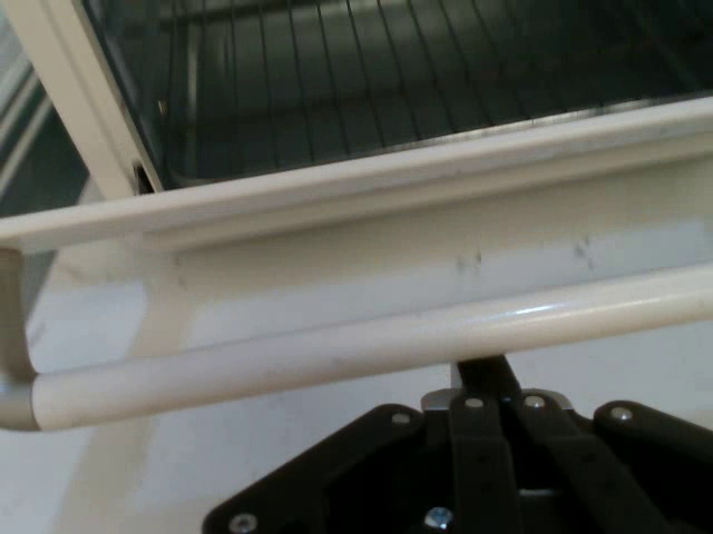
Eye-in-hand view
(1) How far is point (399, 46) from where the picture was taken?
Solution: About 51.0 cm.
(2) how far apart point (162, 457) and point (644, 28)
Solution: About 43.6 cm.
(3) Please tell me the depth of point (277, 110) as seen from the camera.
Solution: About 47.5 cm.
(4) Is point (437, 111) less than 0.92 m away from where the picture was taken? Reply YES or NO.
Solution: YES.
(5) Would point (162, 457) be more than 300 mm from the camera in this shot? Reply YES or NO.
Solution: YES.
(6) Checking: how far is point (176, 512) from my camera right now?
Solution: About 34.9 cm.
